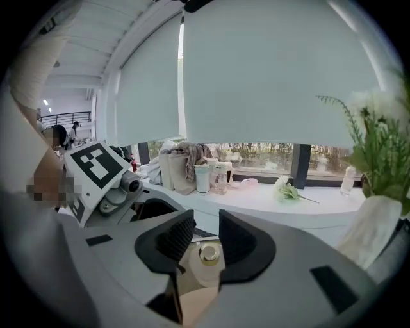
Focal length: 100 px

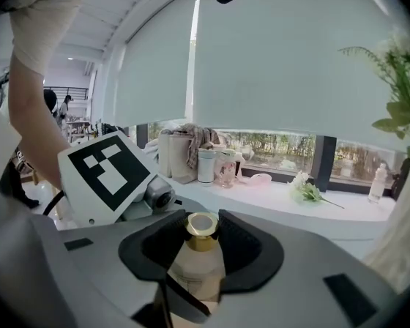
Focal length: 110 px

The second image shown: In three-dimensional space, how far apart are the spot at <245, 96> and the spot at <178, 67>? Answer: 64.6 centimetres.
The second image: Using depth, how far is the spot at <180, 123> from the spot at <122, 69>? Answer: 185.6 centimetres.
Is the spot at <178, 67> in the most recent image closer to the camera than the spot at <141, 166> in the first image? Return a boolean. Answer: True
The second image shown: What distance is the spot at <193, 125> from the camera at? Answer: 62.0 centimetres.
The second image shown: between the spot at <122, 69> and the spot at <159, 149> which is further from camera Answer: The spot at <122, 69>.
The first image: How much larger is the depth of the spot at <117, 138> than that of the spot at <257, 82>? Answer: 103.5 centimetres.
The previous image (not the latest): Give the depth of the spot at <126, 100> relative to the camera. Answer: 113.2 centimetres.
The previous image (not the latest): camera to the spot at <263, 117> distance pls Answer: 50.6 centimetres.
